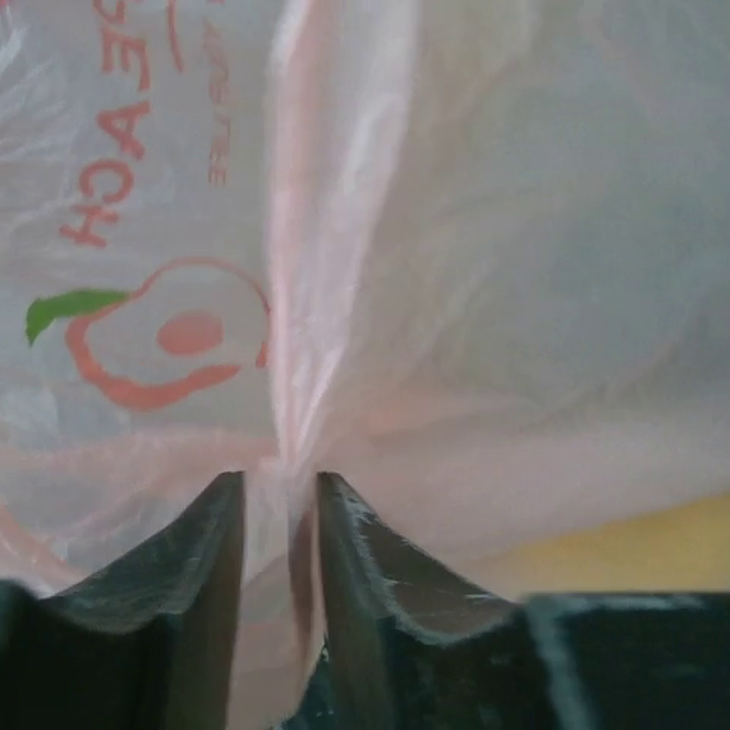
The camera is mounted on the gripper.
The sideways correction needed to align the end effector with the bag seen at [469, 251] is 2.2 in right.
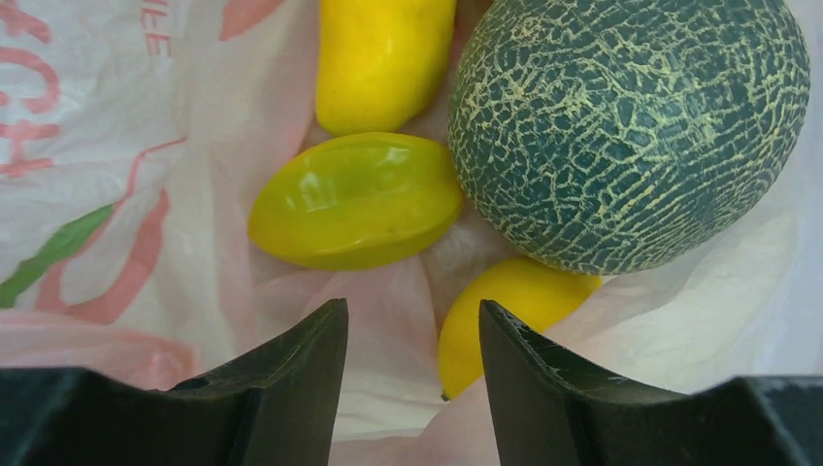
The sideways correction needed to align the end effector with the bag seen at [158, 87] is 5.2 in left.
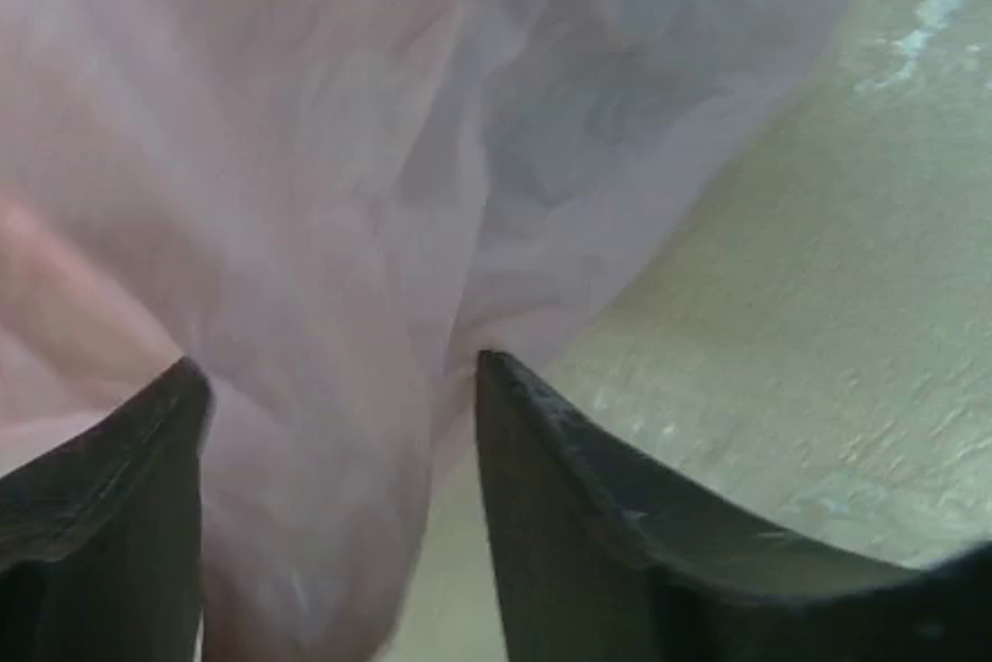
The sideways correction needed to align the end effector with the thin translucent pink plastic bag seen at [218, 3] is 1.1 in left.
